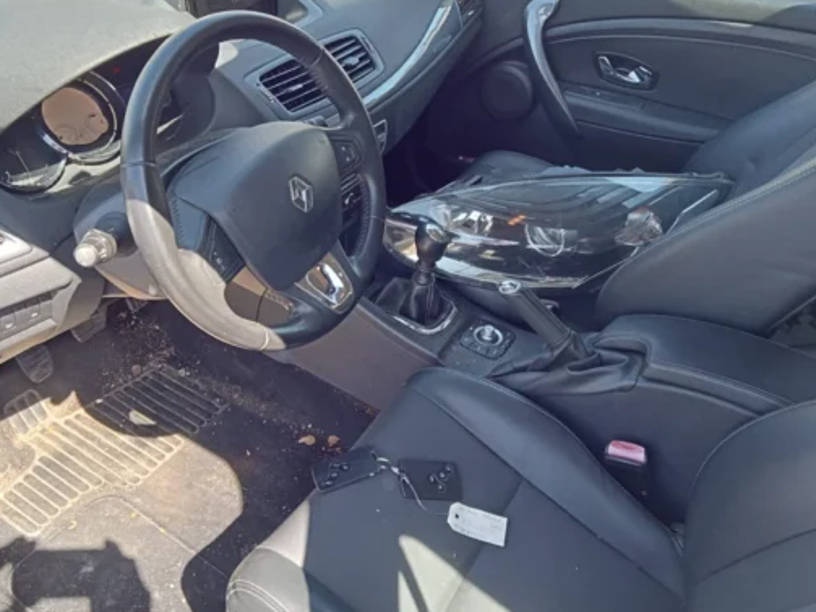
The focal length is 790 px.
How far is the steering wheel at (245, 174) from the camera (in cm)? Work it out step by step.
Edges: (253, 11), (253, 351)
Physical span: about 37.7 cm
Span in the image = 351 - 11 = 340 px
Distance = focal length * physical span / span in the image = 790 * 37.7 / 340 = 87.6 cm
